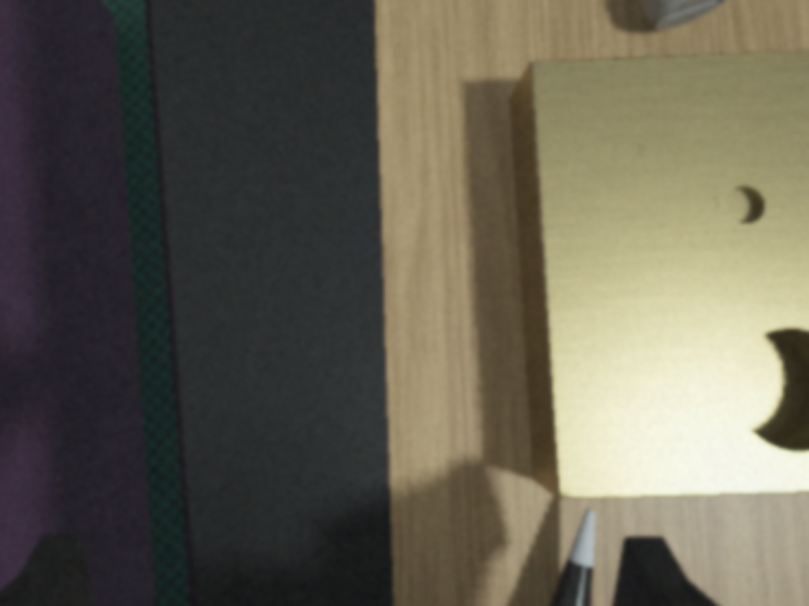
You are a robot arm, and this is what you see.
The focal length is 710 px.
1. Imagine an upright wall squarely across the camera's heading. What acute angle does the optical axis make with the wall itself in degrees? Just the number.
5
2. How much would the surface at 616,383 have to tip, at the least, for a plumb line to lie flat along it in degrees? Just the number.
90
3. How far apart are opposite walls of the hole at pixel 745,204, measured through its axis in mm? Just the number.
8
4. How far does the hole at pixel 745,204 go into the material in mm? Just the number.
3
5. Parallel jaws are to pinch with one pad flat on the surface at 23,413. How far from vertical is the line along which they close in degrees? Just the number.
90
